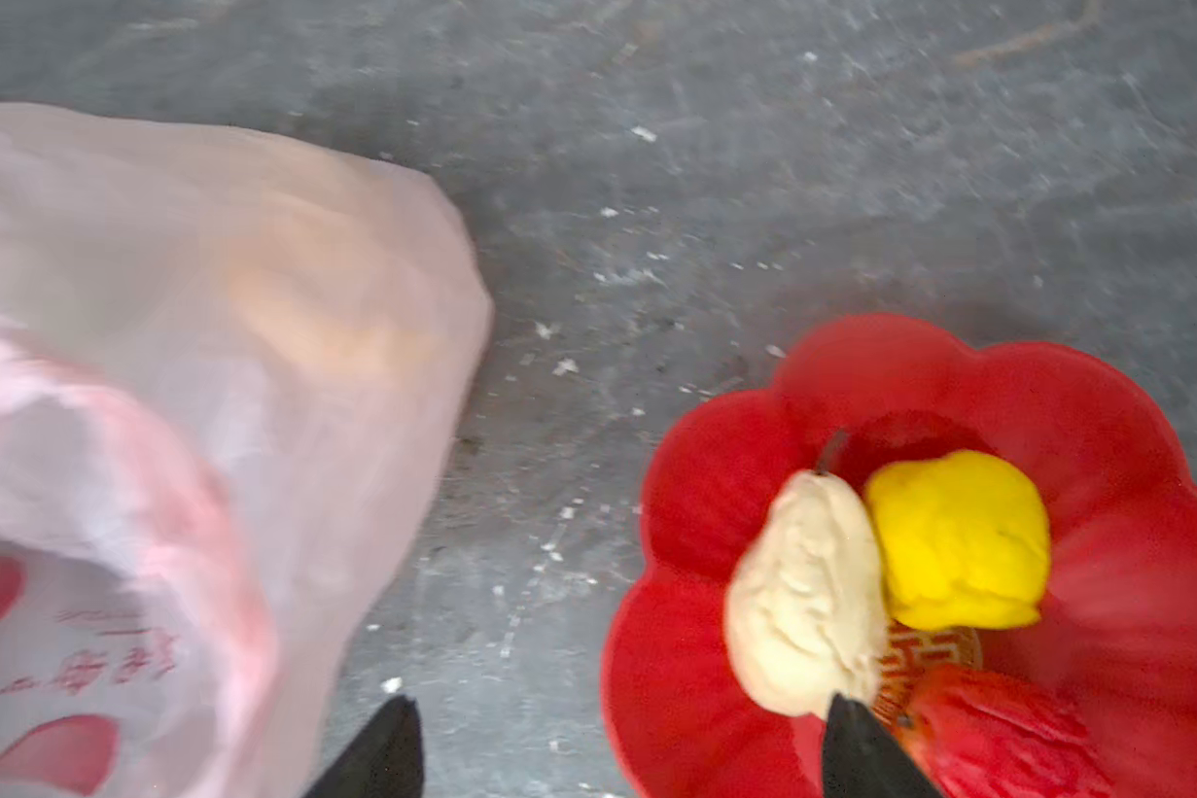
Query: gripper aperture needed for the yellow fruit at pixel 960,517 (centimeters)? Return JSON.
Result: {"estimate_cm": 6.1}
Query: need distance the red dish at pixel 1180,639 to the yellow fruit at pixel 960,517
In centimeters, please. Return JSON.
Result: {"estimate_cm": 9.8}
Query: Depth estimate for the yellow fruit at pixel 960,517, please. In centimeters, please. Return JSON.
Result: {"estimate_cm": 24.5}
